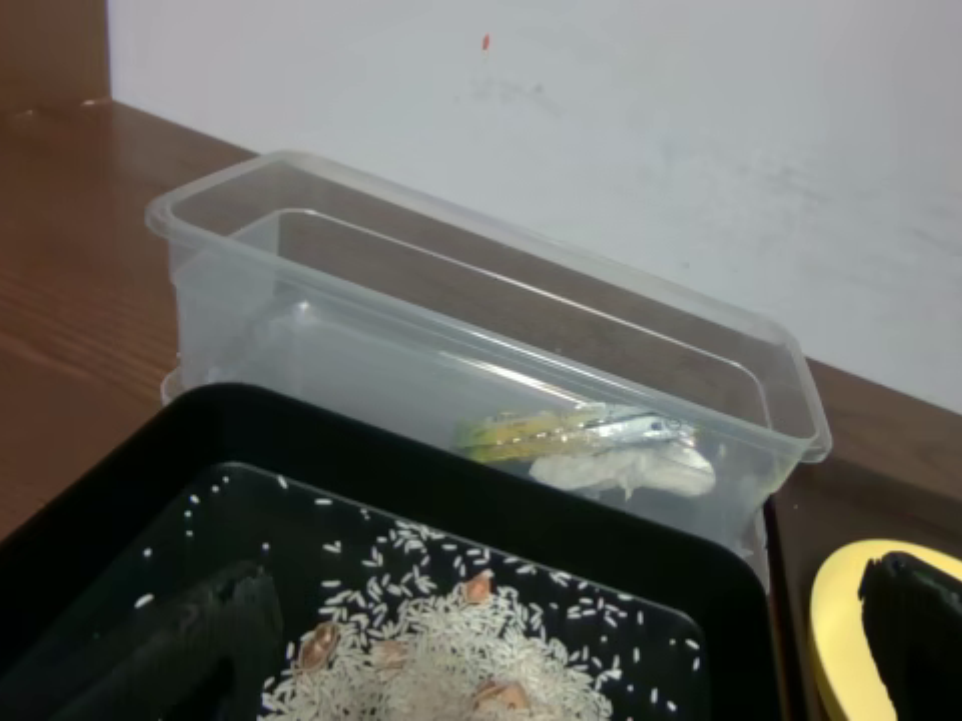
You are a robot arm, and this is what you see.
Q1. What is the remaining forward travel for the fingers to reach the black tray at (x=233, y=431), in centimeters? Leave out the unit.
A1. 17.7

Q2. How far forward, along the gripper's axis, is the yellow plate at (x=852, y=691) from the tips of the jaws, in centimeters? Leave out the unit.
A2. 13.1

Q3. The yellow plate at (x=852, y=691): left or right of the hand?
A3. right

Q4. In the image seen by the wrist camera, must the arm shift upward or downward to aim at the yellow plate at (x=852, y=691)?
A4. down

Q5. Does the end effector have to travel left to line up with the black tray at (x=233, y=431)? Write 1 for yes and 0 for no.
A5. 1

